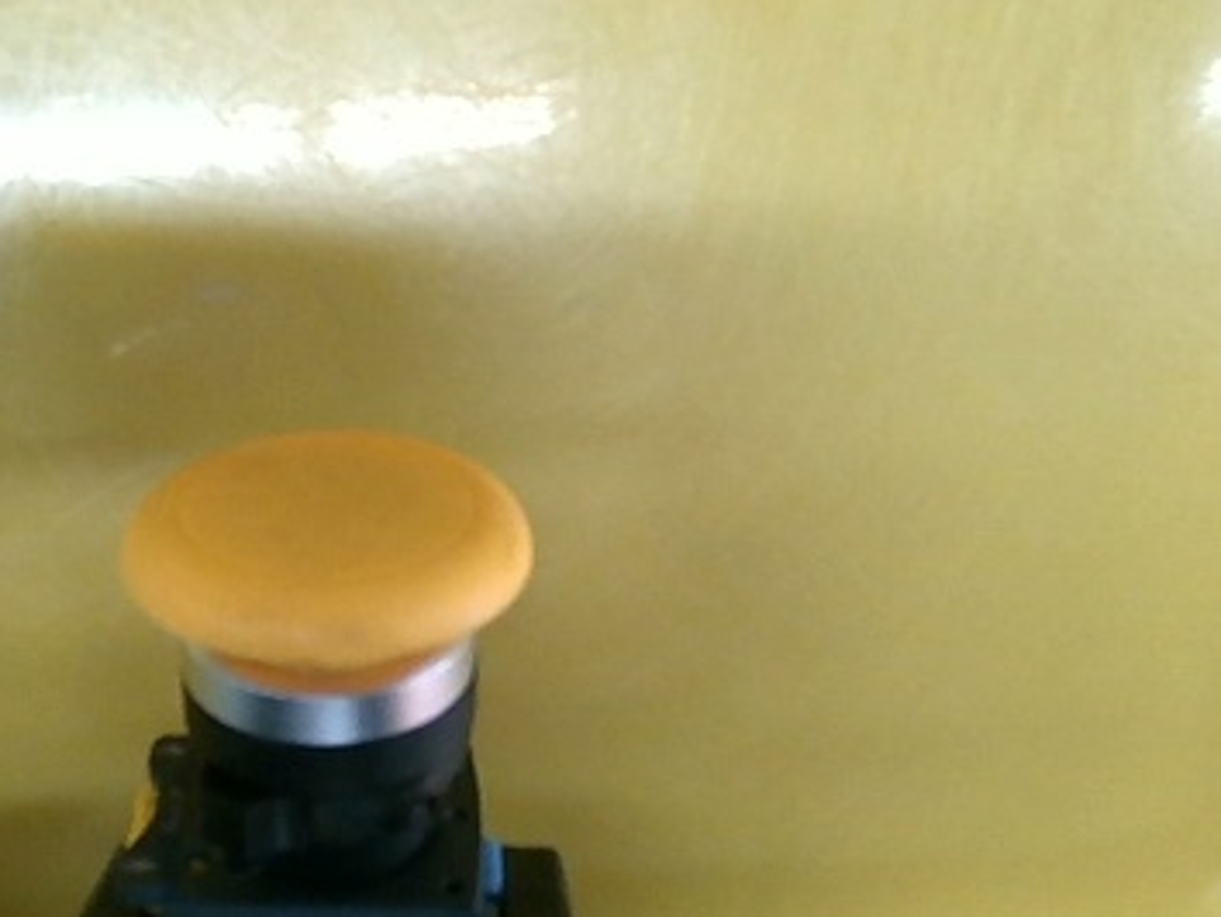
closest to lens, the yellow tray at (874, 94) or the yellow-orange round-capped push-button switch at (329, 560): The yellow-orange round-capped push-button switch
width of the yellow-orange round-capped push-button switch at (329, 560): 0.039 m
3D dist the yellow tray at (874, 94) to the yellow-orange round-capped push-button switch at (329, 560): 0.096 m
